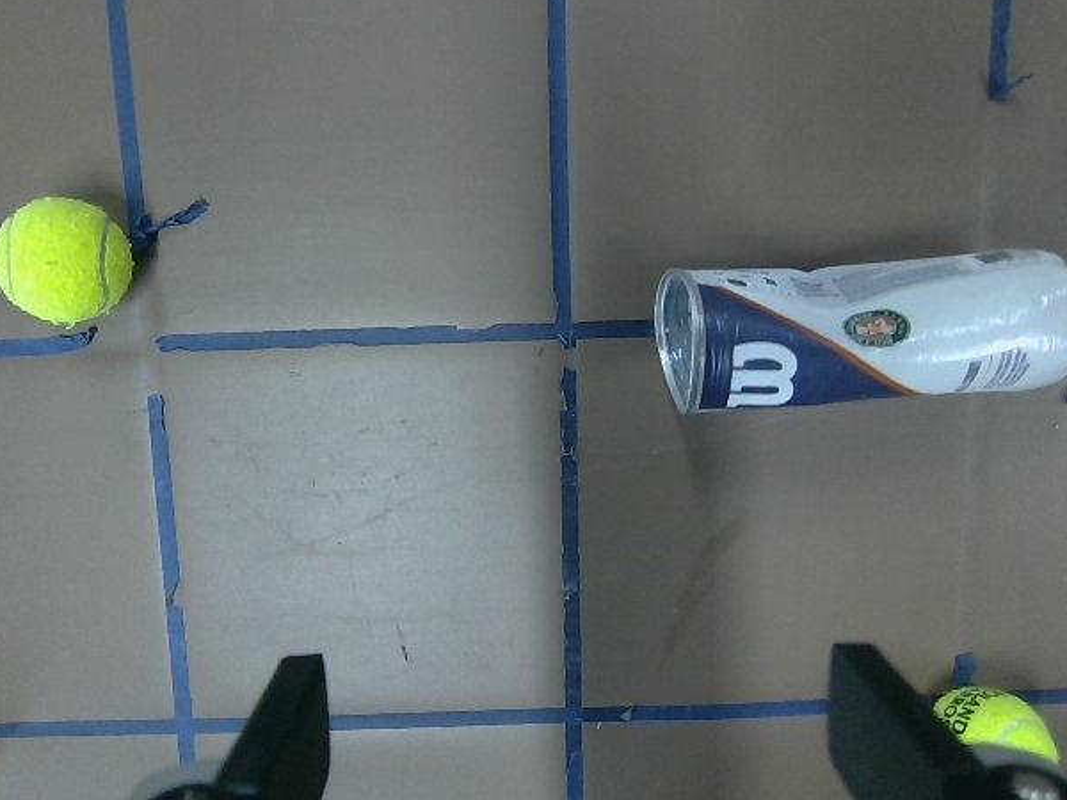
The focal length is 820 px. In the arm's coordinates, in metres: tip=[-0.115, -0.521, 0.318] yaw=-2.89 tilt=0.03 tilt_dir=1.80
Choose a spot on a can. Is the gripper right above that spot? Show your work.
Can: at (749, 338)
Going straight down, the gripper lands at: (530, 398)
Offset right in the picture ~ 0.102 m
Offset up in the picture ~ 0.043 m
Picture right, in the arm's axes = (cos(yaw), sin(yaw)) = (cos(-2.89), sin(-2.89)) = (-0.969, -0.249)
Picture up, in the arm's axes = (-sin(yaw), cos(yaw)) = (0.249, -0.969)
Move = offset right * picture right + offset up * picture up = 0.102 * (-0.969, -0.249) + 0.043 * (0.249, -0.969) = (-0.088, -0.067) m
New position = tip + move = (-0.115, -0.521) + (-0.088, -0.067) = (-0.203, -0.588) m
Distance to move = sqrt((-0.088)**2 + (-0.067)**2) = 0.111 m
Lined up (within 0.02 m)? 0.111 >= 0.02, so no
